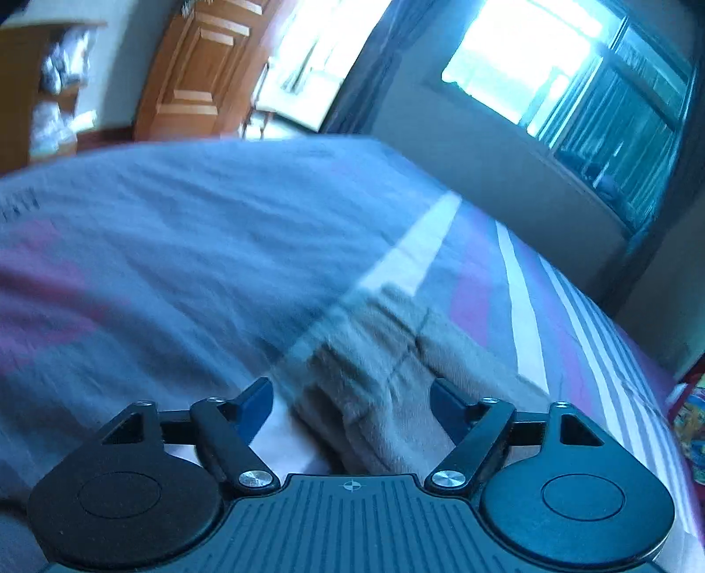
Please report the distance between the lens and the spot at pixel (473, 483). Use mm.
61

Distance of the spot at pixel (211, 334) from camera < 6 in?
No

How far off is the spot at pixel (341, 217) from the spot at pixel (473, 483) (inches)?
15.3

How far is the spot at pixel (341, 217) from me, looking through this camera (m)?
0.418

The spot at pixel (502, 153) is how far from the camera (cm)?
150.6

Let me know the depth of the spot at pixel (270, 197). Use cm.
36.5

